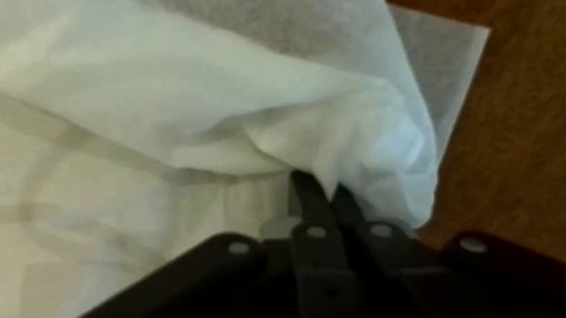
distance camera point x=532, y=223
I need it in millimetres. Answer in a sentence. The range from the camera to point x=532, y=223 is 182 millimetres.
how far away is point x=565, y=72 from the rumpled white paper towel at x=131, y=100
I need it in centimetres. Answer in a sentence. Taking depth into account, the rumpled white paper towel at x=131, y=100 and point x=565, y=72 are 12.2 centimetres apart.
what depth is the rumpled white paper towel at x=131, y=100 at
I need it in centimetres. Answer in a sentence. Along the camera's viewing axis, the rumpled white paper towel at x=131, y=100 is 14.9 centimetres out.
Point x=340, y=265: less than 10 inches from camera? Yes.
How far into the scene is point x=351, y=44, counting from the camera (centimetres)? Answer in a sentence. Looking through the camera, point x=351, y=44 is about 15.3 centimetres away.
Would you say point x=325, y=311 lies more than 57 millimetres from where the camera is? Yes.
